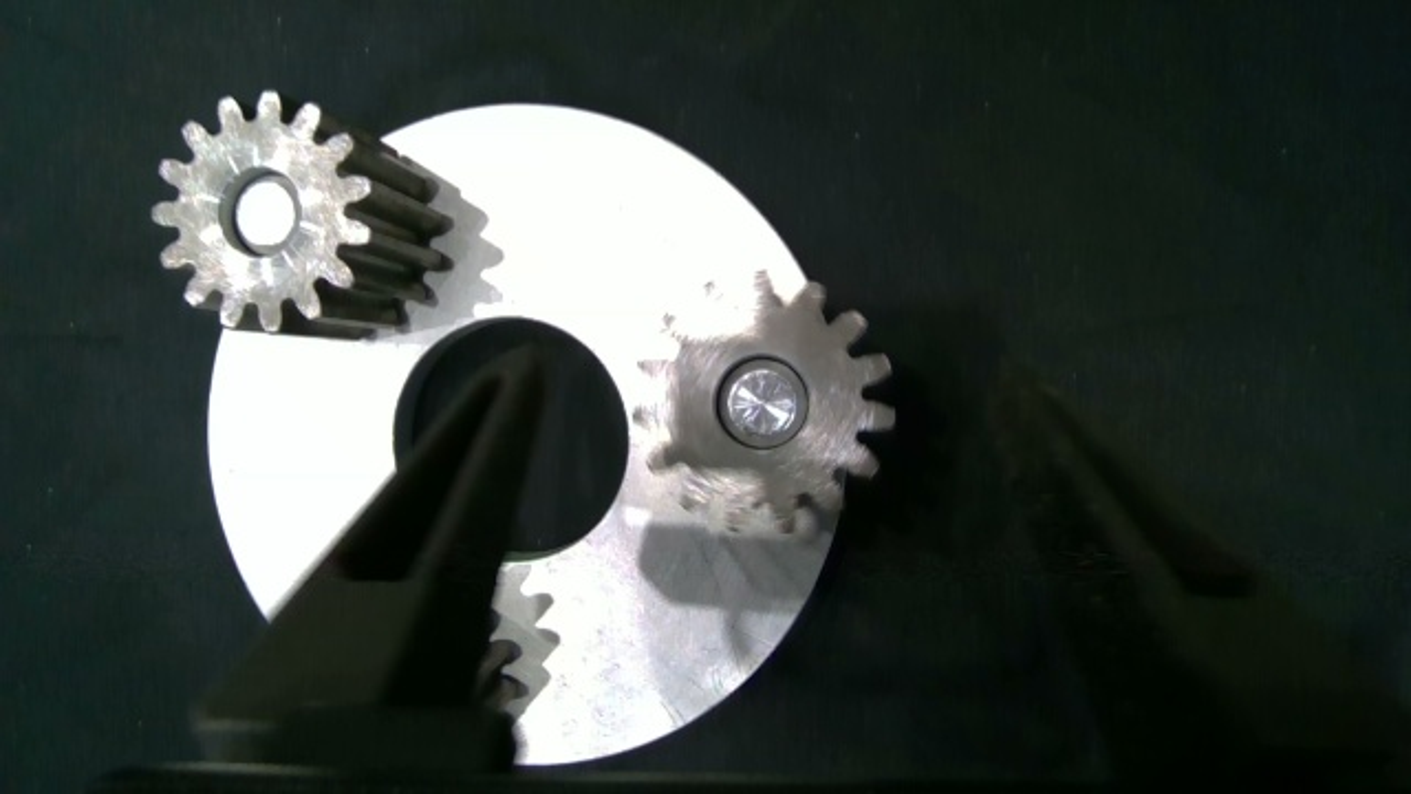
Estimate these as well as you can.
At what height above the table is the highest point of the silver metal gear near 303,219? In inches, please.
1.4

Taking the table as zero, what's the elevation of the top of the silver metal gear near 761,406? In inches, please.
1.3

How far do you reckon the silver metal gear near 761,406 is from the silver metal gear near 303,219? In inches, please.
3.6

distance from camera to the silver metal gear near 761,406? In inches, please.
4.9

